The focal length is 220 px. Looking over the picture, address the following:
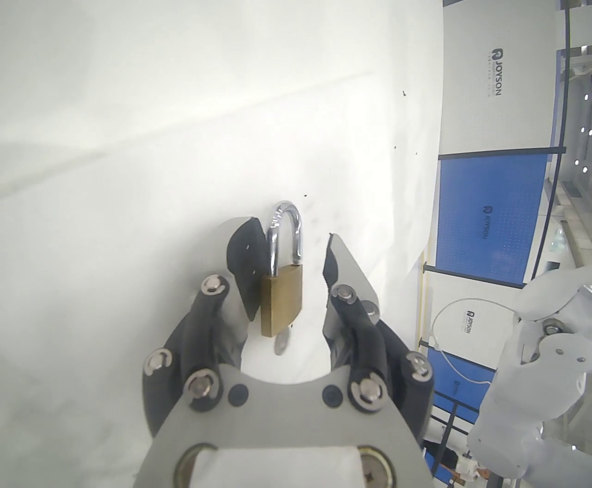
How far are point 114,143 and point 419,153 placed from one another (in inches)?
16.35

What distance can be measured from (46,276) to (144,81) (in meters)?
0.080

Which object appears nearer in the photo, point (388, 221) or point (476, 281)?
point (388, 221)

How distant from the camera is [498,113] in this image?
78.08 inches

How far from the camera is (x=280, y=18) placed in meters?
0.120

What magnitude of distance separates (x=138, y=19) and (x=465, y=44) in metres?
3.129

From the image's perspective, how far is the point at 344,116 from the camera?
7.10 inches

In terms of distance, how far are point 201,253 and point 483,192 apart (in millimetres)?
3241

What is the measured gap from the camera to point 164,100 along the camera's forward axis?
0.088 m

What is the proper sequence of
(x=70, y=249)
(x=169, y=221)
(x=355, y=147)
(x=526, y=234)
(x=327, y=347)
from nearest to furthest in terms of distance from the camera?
(x=70, y=249) → (x=169, y=221) → (x=355, y=147) → (x=327, y=347) → (x=526, y=234)

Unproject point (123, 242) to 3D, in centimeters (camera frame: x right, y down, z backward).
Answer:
(-6.6, -0.1, -8.6)

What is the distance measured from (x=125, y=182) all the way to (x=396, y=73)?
0.302 m

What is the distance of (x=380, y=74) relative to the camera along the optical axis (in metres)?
0.215

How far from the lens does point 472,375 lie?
3156 millimetres

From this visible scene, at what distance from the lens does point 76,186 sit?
72 mm

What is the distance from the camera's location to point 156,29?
0.264 ft

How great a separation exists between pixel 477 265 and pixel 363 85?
11.415 ft

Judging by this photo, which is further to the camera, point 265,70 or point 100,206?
point 265,70

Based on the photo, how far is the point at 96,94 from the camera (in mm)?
72

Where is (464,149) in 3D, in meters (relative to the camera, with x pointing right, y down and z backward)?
(1.945, -1.039, -2.334)

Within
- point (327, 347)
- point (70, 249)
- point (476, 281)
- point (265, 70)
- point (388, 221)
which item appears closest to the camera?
point (70, 249)

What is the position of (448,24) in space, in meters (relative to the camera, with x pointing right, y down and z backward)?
(1.563, -2.131, -1.914)

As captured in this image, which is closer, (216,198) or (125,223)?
(125,223)
